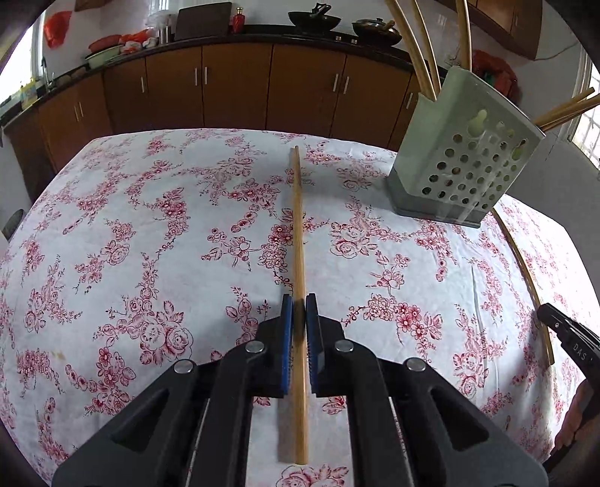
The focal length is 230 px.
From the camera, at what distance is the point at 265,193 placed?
188 millimetres

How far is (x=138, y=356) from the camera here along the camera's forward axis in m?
0.093

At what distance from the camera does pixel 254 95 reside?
3.426 ft

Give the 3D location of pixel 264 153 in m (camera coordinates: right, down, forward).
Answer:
(-0.035, -0.093, 0.223)

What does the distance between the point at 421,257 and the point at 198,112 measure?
1.383m

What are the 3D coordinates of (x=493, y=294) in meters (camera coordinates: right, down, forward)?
(0.177, 0.046, 0.152)

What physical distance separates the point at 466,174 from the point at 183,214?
9.37 inches

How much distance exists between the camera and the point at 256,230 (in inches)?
6.37

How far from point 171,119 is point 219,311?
57.31 inches

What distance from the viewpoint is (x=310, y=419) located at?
9.0 centimetres

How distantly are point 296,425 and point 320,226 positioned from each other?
0.134m

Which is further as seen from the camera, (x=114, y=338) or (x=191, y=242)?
(x=191, y=242)

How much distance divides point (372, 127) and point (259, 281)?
1.342 metres

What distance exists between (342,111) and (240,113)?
0.568 m

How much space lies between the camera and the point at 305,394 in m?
0.098

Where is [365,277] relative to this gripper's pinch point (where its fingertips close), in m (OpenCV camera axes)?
(0.045, -0.012, 0.019)

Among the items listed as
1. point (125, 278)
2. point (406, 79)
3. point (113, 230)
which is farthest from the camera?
point (406, 79)

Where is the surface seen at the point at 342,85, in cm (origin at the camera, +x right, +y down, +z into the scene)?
(22.8, -83.3, 99.9)

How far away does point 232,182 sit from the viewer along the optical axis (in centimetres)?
19.1

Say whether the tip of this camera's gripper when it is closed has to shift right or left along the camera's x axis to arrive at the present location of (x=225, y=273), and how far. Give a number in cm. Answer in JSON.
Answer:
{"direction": "left", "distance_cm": 4.5}

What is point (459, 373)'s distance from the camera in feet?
0.355

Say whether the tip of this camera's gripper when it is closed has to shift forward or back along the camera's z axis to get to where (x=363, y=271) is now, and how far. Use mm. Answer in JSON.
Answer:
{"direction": "forward", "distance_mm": 21}

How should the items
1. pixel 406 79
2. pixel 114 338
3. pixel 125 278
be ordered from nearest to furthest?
pixel 114 338 < pixel 125 278 < pixel 406 79

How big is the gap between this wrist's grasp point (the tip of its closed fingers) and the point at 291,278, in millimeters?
18

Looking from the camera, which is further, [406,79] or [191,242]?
[406,79]

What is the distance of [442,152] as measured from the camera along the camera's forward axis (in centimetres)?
14.5

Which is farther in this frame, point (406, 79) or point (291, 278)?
point (406, 79)
